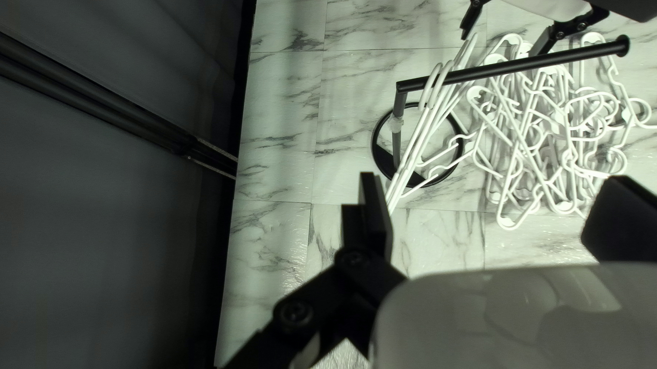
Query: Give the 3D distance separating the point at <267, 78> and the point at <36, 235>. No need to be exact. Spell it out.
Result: Four hundred seventy-eight millimetres.
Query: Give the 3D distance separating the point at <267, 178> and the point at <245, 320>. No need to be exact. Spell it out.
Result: Two hundred sixty-seven millimetres.
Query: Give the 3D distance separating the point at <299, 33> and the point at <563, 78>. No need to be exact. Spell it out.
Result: Four hundred ninety-four millimetres.
